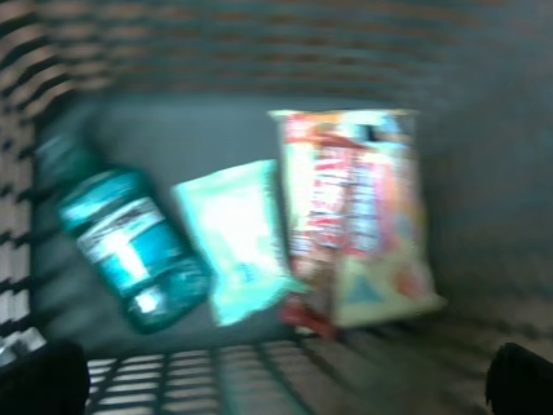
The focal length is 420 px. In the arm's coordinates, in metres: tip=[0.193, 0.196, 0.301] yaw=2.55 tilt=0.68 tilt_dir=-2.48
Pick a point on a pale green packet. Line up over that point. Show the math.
Pale green packet: at (237, 239)
Going straight down, the gripper lands at: (204, 313)
Gap right in the image ~ 0.025 m
Gap up in the image ~ 0.064 m
Image right, in the arm's axes = (cos(yaw), sin(yaw)) = (cos(2.55), sin(2.55)) = (-0.830, 0.558)
Image up, in the arm's axes = (-sin(yaw), cos(yaw)) = (-0.558, -0.830)
Move = gap right * image right + gap up * image up = 0.025 * (-0.830, 0.558) + 0.064 * (-0.558, -0.830) = (-0.056, -0.039) m
New position = tip + move = (0.193, 0.196) + (-0.056, -0.039) = (0.137, 0.157) m
Distance to move = sqrt((-0.056)**2 + (-0.039)**2) = 0.068 m
Lined up already (within 0.02 m)? 0.068 >= 0.02, so no
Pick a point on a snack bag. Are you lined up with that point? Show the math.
Snack bag: at (355, 212)
Going straight down, the gripper lands at: (204, 313)
Gap right in the image ~ 0.130 m
Gap up in the image ~ 0.091 m
Image right, in the arm's axes = (cos(yaw), sin(yaw)) = (cos(2.55), sin(2.55)) = (-0.830, 0.558)
Image up, in the arm's axes = (-sin(yaw), cos(yaw)) = (-0.558, -0.830)
Move = gap right * image right + gap up * image up = 0.130 * (-0.830, 0.558) + 0.091 * (-0.558, -0.830) = (-0.159, -0.003) m
New position = tip + move = (0.193, 0.196) + (-0.159, -0.003) = (0.034, 0.193) m
Distance to move = sqrt((-0.159)**2 + (-0.003)**2) = 0.159 m
Lined up (within 0.02 m)? 0.159 >= 0.02, so no
